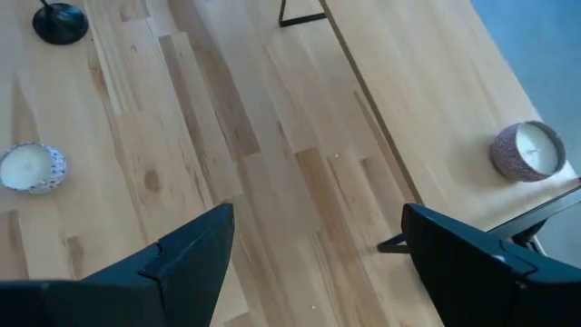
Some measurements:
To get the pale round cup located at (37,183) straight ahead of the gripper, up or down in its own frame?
Down
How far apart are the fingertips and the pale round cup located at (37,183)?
Approx. 0.39 m
